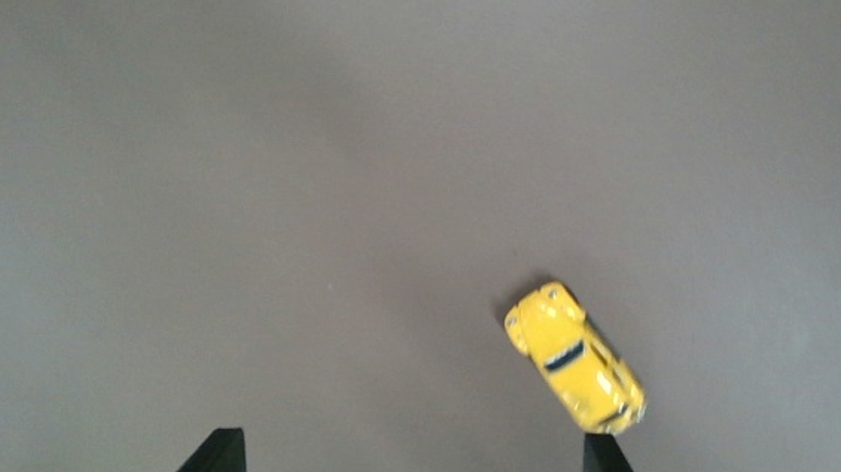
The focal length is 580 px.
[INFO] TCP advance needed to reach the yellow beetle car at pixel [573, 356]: 18.2 cm
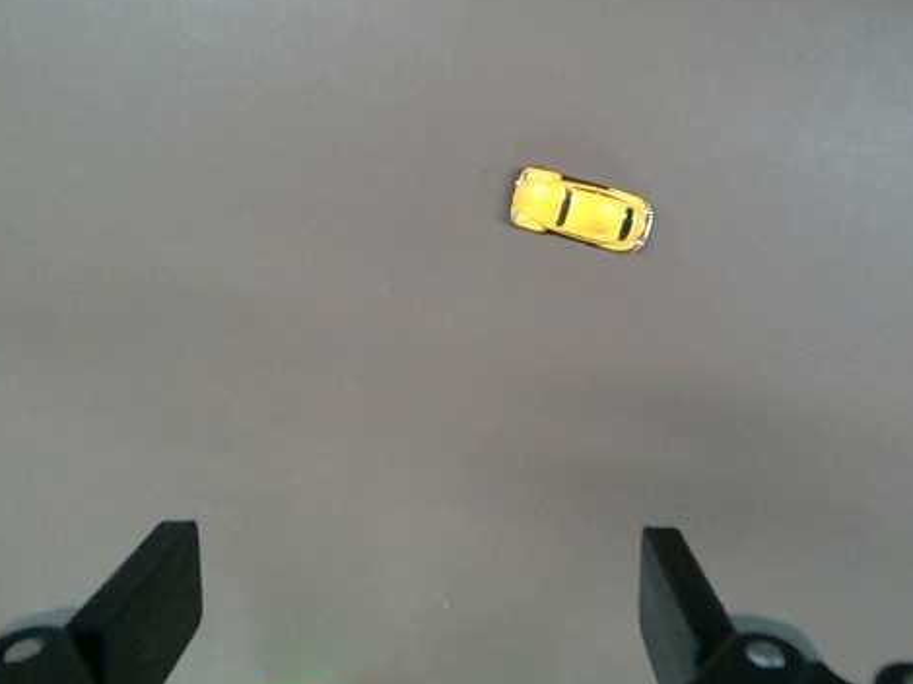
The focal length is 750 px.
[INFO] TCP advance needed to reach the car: 41.6 cm
